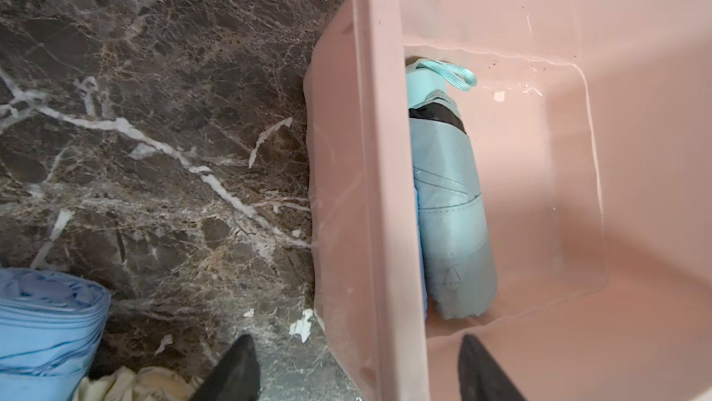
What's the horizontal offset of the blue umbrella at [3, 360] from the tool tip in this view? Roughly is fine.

140 millimeters to the left.

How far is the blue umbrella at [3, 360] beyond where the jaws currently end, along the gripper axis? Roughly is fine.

31 millimeters.

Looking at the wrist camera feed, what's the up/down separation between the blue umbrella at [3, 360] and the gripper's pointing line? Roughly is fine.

48 millimeters down.

